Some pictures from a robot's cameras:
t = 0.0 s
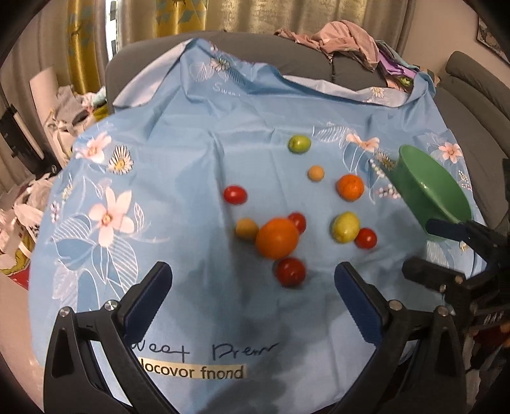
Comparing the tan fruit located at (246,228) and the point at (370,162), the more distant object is the point at (370,162).
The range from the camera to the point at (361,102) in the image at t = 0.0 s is 55.6 cm.
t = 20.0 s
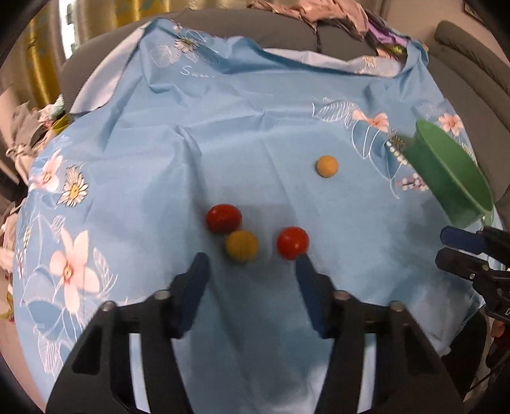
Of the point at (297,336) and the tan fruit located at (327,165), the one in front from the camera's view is the point at (297,336).
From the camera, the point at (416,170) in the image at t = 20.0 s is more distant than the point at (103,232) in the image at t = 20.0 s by 5.3 cm.
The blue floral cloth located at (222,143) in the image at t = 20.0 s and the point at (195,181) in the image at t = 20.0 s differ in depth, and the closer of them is the point at (195,181) in the image at t = 20.0 s.
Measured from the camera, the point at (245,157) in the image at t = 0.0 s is 31.4 cm away.
